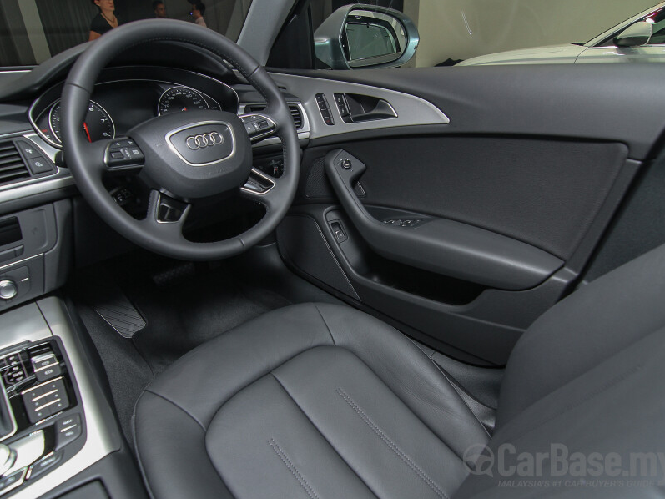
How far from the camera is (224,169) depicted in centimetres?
98

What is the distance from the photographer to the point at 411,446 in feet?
2.70

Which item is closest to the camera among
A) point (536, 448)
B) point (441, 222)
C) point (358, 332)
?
point (536, 448)

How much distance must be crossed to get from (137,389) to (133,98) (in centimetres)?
74

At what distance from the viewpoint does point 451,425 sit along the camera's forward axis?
0.86m

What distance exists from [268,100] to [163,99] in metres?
0.30

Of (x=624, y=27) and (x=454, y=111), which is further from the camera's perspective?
(x=624, y=27)

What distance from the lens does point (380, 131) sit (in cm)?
128

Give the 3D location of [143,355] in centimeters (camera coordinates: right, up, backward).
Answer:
(-57, -32, -137)

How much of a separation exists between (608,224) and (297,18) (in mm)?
1077

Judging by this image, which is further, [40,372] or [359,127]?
[359,127]

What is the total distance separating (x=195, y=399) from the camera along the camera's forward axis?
87 centimetres

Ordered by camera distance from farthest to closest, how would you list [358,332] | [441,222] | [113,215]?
1. [441,222]
2. [358,332]
3. [113,215]

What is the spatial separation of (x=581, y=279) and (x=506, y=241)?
0.60 ft

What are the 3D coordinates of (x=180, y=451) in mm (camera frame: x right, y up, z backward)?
(-258, -344, -770)

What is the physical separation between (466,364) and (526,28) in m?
2.06

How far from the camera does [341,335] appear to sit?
3.34 ft

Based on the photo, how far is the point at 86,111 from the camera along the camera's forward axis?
835 millimetres

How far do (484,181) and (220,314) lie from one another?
99cm

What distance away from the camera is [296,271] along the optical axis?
64.7 inches

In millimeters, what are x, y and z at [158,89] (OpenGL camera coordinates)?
(-443, 408, -1165)

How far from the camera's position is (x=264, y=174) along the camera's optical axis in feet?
3.57

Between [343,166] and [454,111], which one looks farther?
[343,166]
